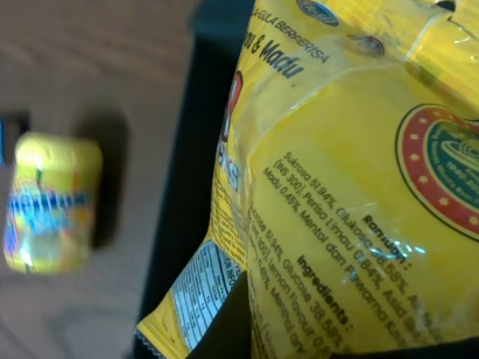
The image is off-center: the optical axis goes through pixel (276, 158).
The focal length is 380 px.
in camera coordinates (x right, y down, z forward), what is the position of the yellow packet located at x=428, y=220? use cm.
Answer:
(2.8, 1.2, 7.1)
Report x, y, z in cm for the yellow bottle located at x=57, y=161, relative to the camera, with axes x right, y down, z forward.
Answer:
(-15.1, 0.2, 25.8)
